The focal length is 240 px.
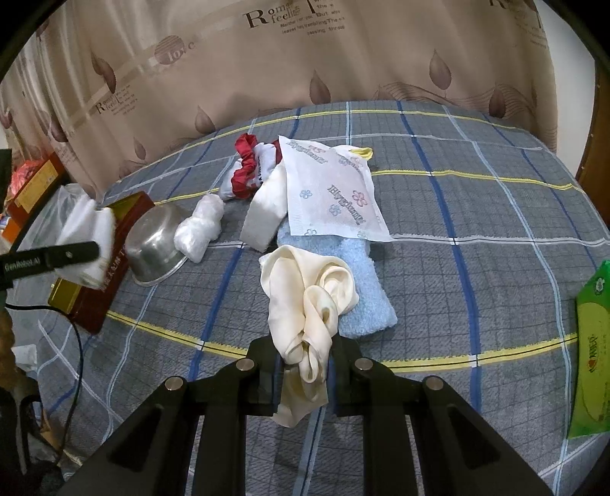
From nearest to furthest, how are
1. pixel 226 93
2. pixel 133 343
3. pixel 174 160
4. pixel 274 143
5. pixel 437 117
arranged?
pixel 133 343 < pixel 274 143 < pixel 437 117 < pixel 226 93 < pixel 174 160

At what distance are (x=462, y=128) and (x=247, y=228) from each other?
41.3 cm

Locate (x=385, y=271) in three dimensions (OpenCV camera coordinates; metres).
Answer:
(0.065, 0.010, 0.179)

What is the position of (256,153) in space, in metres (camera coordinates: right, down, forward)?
(-0.064, -0.143, 0.290)

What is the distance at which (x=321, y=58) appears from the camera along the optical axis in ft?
1.106

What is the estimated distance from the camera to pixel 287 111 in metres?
0.437

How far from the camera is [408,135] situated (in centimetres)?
30.9

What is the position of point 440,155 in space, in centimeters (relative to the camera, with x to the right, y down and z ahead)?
(19.1, -14.5, 26.5)

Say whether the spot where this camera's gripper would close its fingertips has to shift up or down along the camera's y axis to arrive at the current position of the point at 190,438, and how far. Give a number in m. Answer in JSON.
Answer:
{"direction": "down", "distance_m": 0.019}

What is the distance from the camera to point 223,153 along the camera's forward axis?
41.8 centimetres

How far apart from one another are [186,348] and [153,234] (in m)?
0.140

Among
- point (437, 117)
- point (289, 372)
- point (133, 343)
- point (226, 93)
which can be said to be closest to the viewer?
point (289, 372)

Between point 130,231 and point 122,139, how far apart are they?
56.3 cm

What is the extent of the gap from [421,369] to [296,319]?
0.314 feet

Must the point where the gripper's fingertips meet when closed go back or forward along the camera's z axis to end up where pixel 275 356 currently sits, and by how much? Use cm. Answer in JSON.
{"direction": "back", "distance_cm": 4.7}

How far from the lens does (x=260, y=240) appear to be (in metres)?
0.202

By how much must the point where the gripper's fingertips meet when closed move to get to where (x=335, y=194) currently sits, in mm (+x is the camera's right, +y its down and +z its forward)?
(21, -81, 28)

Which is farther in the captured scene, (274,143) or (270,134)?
(270,134)

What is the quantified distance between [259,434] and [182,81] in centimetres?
64.5

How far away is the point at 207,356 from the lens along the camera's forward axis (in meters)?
0.167

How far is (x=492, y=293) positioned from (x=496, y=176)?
0.634 feet

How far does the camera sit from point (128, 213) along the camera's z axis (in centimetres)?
27.8

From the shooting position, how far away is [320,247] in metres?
0.156

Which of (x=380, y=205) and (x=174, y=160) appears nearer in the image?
(x=380, y=205)

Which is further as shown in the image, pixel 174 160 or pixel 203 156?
pixel 174 160

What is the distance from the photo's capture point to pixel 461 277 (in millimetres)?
158

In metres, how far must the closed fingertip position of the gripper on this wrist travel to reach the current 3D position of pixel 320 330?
0.039
